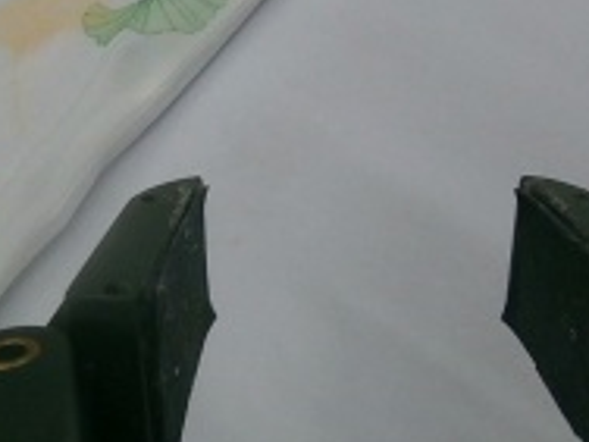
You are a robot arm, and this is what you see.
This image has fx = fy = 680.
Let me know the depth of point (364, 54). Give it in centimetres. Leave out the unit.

20.1

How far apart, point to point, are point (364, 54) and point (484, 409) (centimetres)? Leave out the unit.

10.6

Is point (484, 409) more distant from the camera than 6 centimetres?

Yes

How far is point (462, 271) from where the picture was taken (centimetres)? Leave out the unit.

16.5

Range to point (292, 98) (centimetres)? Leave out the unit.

19.8

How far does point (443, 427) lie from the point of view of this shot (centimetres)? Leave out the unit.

15.0

